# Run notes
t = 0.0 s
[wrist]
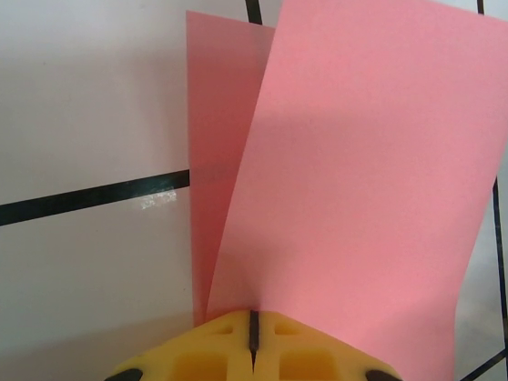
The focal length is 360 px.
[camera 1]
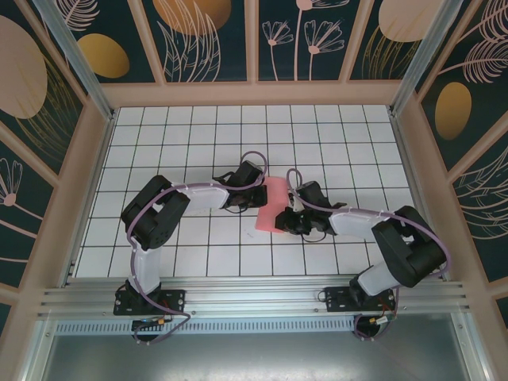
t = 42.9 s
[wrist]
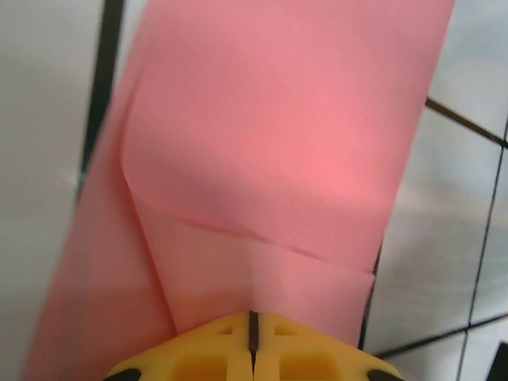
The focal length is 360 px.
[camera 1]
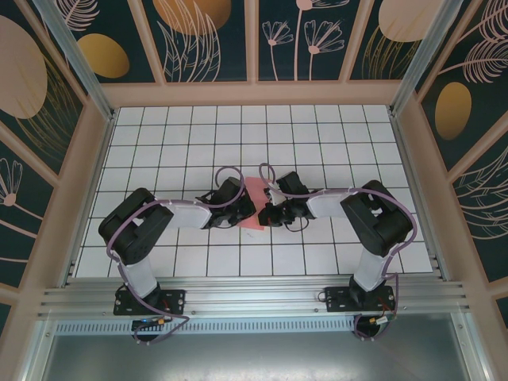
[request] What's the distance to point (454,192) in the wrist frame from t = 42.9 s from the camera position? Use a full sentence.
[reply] Point (454,192) in the wrist frame from t = 42.9 s appears at a camera distance of 161 mm.
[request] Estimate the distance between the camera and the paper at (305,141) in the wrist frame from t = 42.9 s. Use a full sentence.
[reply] The distance from the camera to the paper at (305,141) in the wrist frame from t = 42.9 s is 100 mm.
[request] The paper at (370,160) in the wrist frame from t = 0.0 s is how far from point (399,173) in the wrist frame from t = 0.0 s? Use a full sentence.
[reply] Measured point to point, point (399,173) in the wrist frame from t = 0.0 s and the paper at (370,160) in the wrist frame from t = 0.0 s are 12 mm apart.
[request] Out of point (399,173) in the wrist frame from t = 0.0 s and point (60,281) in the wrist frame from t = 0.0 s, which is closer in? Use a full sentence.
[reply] Of point (399,173) in the wrist frame from t = 0.0 s and point (60,281) in the wrist frame from t = 0.0 s, the shallower in depth is point (60,281) in the wrist frame from t = 0.0 s.
